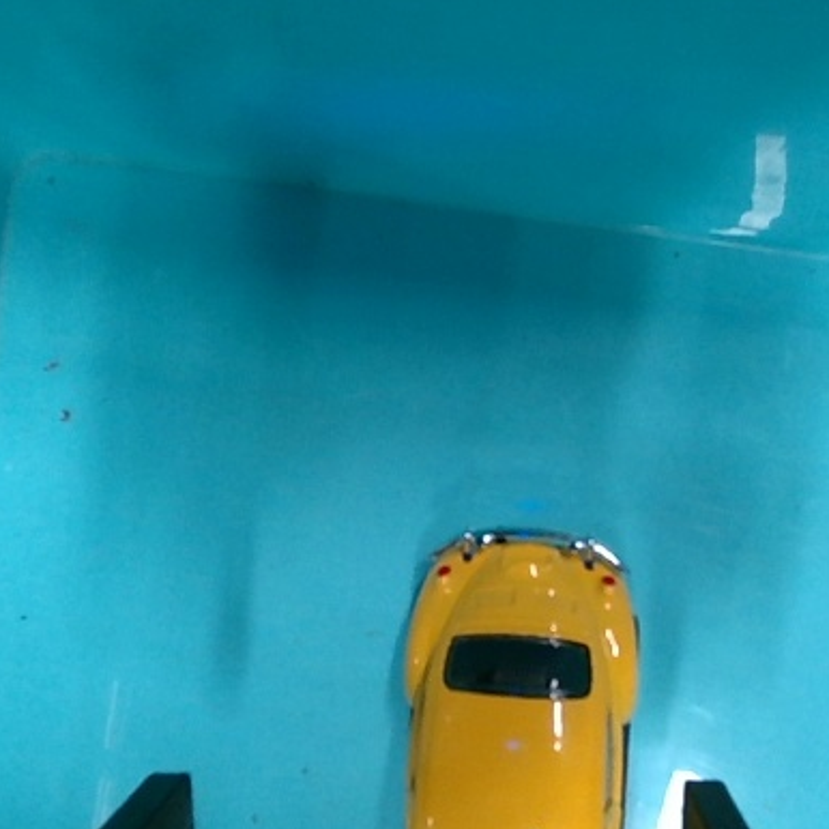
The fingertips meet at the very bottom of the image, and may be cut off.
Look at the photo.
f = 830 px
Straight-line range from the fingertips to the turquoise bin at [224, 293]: 11.8 cm.
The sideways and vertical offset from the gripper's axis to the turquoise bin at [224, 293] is 5.0 cm to the left and 10.2 cm up.
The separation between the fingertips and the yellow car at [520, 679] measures 3.2 cm.
